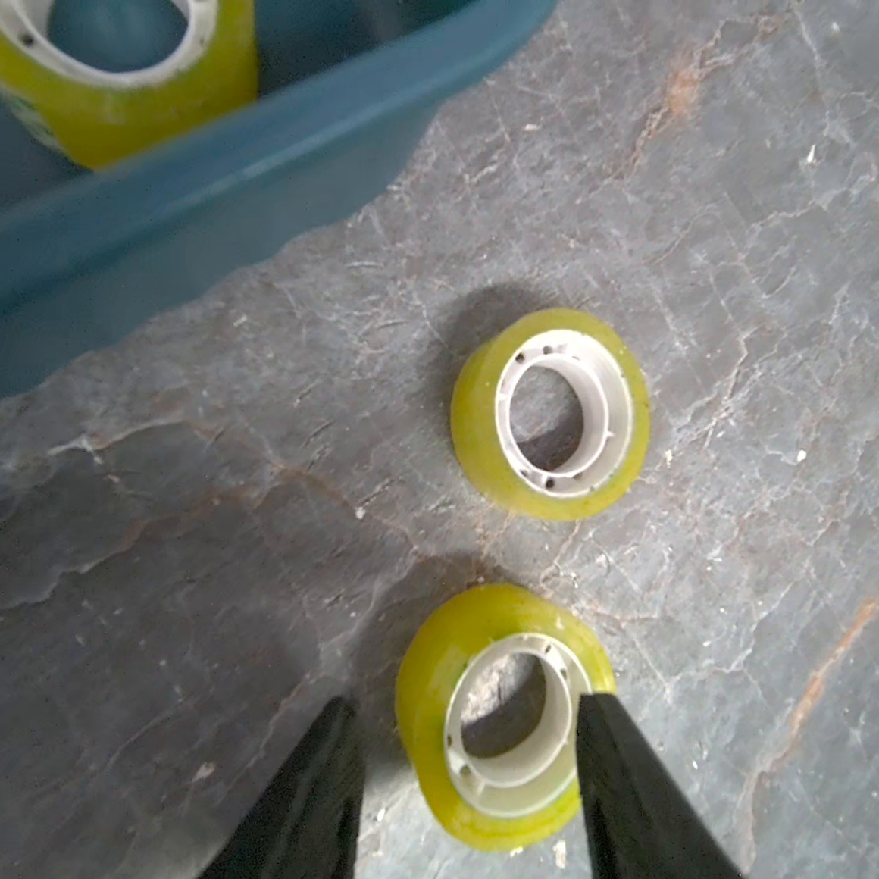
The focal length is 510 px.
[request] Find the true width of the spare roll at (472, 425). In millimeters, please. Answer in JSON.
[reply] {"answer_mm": 48}
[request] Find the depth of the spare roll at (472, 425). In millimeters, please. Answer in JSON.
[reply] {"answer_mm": 115}
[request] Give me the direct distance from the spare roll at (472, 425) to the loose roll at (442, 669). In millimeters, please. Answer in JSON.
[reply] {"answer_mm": 50}
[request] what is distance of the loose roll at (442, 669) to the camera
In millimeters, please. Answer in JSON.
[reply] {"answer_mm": 107}
